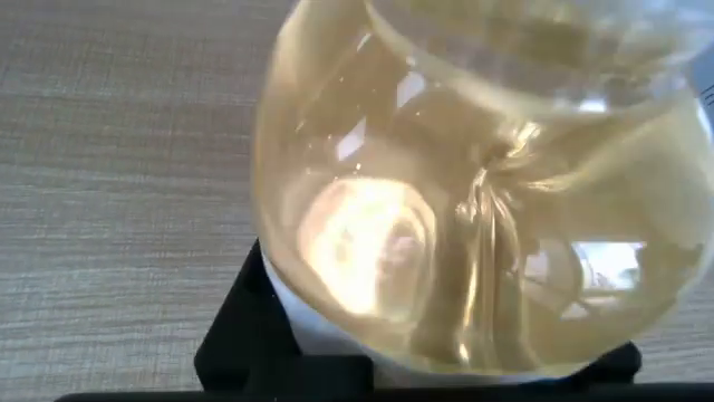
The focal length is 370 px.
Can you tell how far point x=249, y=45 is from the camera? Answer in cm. ~22.5 cm
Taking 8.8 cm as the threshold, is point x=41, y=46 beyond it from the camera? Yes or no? Yes
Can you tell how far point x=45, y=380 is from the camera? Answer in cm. ~13.5 cm
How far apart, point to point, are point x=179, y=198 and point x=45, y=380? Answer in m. ~0.086 m
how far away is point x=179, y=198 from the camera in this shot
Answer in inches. ~6.9 in
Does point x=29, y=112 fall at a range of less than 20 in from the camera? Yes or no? Yes
